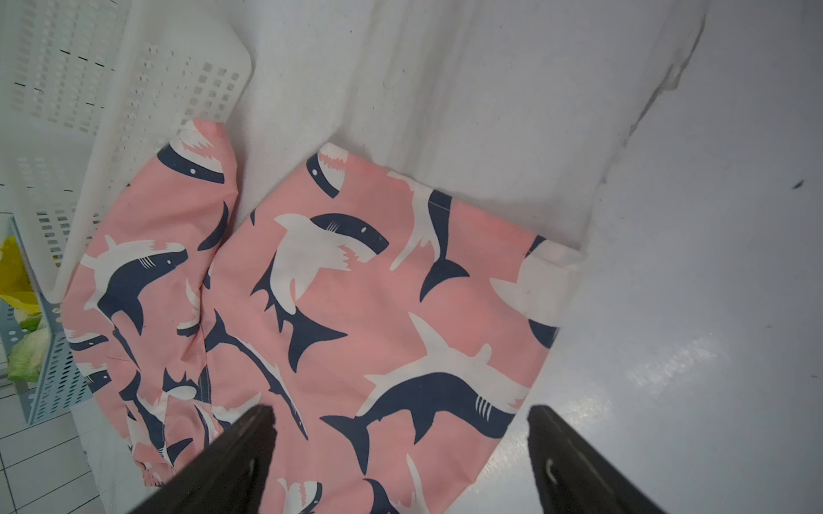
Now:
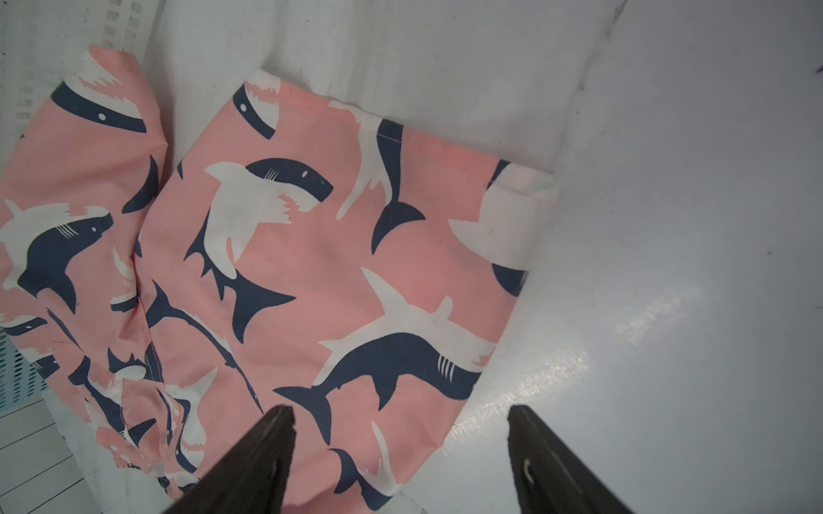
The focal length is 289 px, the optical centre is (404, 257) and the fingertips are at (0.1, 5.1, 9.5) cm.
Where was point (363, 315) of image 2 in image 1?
[407, 354]
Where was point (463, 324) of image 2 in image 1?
[500, 369]
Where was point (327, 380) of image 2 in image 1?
[369, 412]
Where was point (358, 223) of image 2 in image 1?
[410, 275]
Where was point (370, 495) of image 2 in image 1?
out of view
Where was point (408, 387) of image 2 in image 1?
[445, 423]
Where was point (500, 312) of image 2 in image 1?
[534, 361]
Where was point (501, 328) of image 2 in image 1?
[535, 375]
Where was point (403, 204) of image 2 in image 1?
[449, 261]
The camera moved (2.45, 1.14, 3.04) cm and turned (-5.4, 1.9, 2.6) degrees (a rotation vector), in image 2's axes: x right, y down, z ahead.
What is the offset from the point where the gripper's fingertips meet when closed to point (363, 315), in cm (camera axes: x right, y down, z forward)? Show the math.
Match in image 1: (407, 354)
Lens distortion: small
Corrected for the turn = (407, 354) rotated by (5.4, -1.9, -2.6) degrees = (401, 325)
Parallax in x = 401 - 363 = 38 px
Pixels from centre = 401 - 404 = -3 px
Depth = (focal length * move right - pixels from centre * move ahead) / parallax = (289 * 2.45 - (-3) * 3.04) / 38 = (708.05 - (-9.12)) / 38 = 717.17 / 38 = 18.9 cm
Right of the camera ≈ -2.7 cm
Down from the camera ≈ 3.5 cm
Offset = (right, down, depth) - fingertips = (-2.7, 3.5, 18.9) - (0.1, 5.1, 9.5) = (-2.8, -1.6, 9.4) cm
Between the fingers? no
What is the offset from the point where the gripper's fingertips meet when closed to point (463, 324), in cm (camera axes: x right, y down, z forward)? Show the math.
Match in image 1: (500, 369)
Lens distortion: small
Corrected for the turn = (500, 369) rotated by (5.4, -1.9, -2.6) degrees = (491, 334)
Parallax in x = 491 - 463 = 28 px
Pixels from centre = 491 - 404 = 87 px
Depth = (focal length * move right - pixels from centre * move ahead) / parallax = (289 * 2.45 - 87 * 3.04) / 28 = (708.05 - 264.48) / 28 = 443.57 / 28 = 15.8 cm
Right of the camera ≈ 3.3 cm
Down from the camera ≈ 3.5 cm
Offset = (right, down, depth) - fingertips = (3.3, 3.5, 15.8) - (0.1, 5.1, 9.5) = (3.2, -1.6, 6.3) cm
Between the fingers? no
